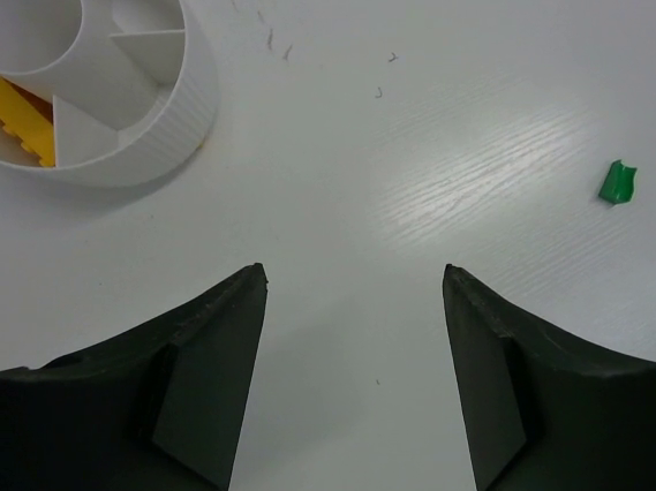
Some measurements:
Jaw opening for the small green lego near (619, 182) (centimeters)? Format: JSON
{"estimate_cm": 2.3}

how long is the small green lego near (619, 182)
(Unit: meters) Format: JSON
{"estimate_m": 0.033}

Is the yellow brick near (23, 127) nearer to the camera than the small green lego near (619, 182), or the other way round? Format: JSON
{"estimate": "yellow brick"}

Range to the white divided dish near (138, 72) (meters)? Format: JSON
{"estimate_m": 0.284}

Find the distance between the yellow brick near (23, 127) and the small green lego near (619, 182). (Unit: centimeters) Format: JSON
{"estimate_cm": 41.5}

